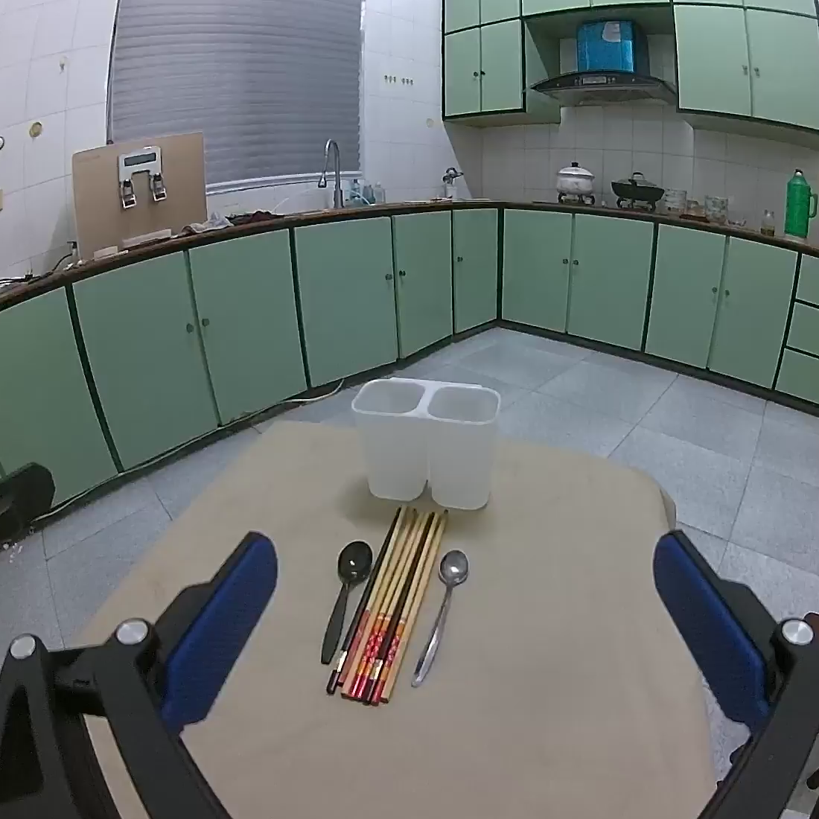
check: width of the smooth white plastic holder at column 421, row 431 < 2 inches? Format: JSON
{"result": false}

